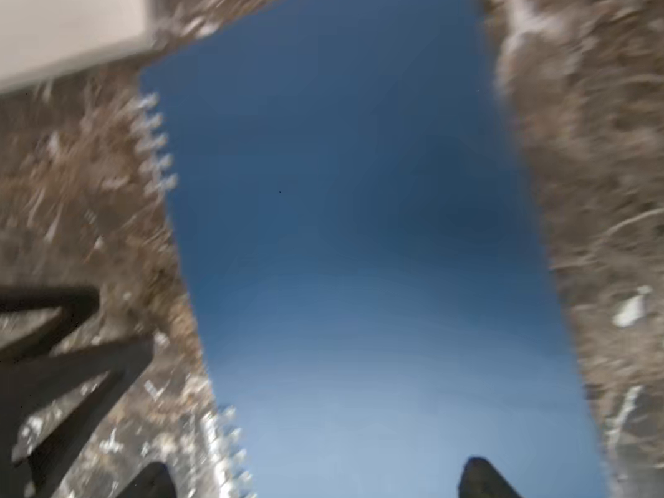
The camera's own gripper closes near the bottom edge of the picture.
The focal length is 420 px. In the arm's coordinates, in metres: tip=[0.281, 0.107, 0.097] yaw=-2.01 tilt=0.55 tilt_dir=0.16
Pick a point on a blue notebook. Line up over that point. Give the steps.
Blue notebook: at (390, 356)
Where the gripper would land: (385, 369)
Offset right in the picture ≈ 0.002 m
Offset up in the picture ≈ 0.005 m
Picture right, in the arm's axes = (cos(yaw), sin(yaw)) = (cos(-2.01), sin(-2.01)) = (-0.425, -0.905)
Picture up, in the arm's axes = (-sin(yaw), cos(yaw)) = (0.905, -0.425)
Move = offset right * picture right + offset up * picture up = 0.002 * (-0.425, -0.905) + 0.005 * (0.905, -0.425) = (0.004, -0.004) m
Target = tip + move = (0.281, 0.107) + (0.004, -0.004) = (0.285, 0.103) m
Distance to move = sqrt(0.004^2 + (-0.004)^2) = 0.006 m
Lined up before moving (within 0.02 m)? 0.006 < 0.02, so yes
